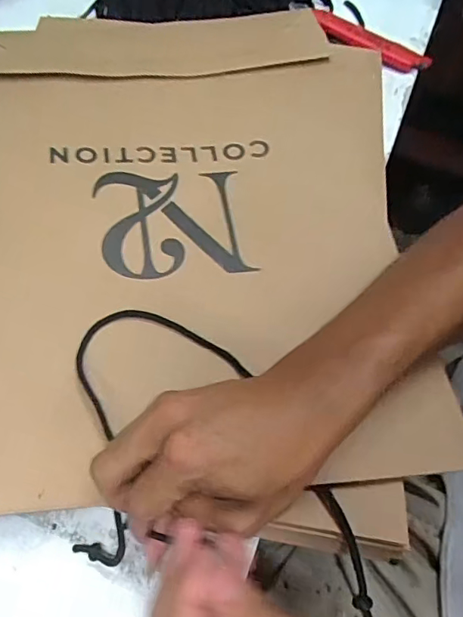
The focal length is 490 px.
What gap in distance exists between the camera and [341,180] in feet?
1.424

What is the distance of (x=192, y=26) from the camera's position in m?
0.481

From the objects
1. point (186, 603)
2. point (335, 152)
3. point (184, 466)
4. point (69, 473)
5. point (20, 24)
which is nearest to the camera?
point (186, 603)

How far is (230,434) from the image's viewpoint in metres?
0.238

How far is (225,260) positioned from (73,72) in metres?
0.219

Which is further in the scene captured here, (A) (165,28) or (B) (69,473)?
(A) (165,28)

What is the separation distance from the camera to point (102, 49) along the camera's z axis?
0.448 metres

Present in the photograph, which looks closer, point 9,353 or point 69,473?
point 69,473

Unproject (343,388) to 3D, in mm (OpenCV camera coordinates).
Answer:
(52, 41, 264)

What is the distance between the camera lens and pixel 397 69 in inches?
22.34

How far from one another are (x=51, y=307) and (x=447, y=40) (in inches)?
23.65

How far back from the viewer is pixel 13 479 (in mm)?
275

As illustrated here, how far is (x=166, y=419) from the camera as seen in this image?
243 mm

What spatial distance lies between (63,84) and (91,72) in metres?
0.030

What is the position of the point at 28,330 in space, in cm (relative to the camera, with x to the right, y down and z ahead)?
(-14.8, 1.6, 33.0)

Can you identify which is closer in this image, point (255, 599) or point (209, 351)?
point (255, 599)

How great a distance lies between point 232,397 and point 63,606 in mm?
181

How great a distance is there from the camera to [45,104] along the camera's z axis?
400mm

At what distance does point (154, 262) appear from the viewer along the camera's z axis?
0.368 m

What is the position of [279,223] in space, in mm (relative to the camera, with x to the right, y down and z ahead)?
(31, -65, 403)

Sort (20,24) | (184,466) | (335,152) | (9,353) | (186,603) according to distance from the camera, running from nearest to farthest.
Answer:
(186,603)
(184,466)
(9,353)
(335,152)
(20,24)

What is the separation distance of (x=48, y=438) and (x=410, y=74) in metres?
0.515

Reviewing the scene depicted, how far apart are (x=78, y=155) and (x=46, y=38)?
14.2cm
